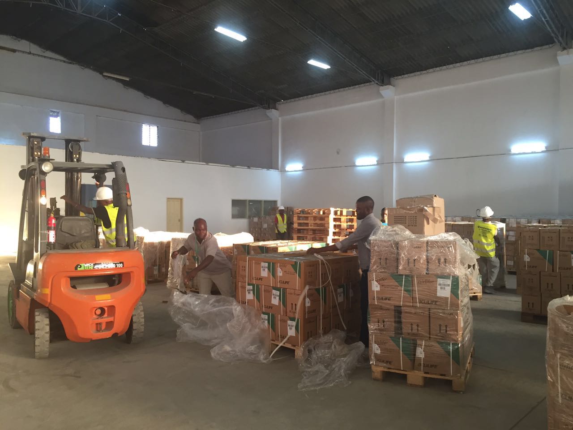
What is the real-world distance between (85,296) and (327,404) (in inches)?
109

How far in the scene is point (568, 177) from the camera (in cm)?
1298

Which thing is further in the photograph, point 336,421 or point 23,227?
point 23,227

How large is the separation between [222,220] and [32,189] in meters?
13.5

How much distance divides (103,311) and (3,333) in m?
2.24

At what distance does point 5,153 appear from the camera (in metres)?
13.8

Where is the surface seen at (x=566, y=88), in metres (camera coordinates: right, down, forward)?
(8.31, -3.75, 12.95)

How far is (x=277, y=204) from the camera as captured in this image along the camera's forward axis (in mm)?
21188

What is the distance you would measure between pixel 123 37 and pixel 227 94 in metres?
5.37

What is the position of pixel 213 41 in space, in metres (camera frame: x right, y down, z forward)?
(-2.73, -6.45, 16.30)

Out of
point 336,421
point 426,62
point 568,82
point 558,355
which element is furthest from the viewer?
point 426,62

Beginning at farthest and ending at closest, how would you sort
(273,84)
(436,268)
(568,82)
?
(273,84) > (568,82) > (436,268)

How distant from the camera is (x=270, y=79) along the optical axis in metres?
18.6

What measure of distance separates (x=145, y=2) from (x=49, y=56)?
23.9 ft

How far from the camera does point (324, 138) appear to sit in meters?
19.3

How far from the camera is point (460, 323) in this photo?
13.5ft

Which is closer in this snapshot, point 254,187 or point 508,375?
point 508,375

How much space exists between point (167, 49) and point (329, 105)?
704cm

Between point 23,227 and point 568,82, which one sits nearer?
point 23,227

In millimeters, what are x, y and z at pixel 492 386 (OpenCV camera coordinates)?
(2011, 1675, 4262)

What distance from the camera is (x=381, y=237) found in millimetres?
4504

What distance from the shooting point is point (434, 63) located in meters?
15.3

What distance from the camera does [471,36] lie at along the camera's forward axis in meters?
13.1
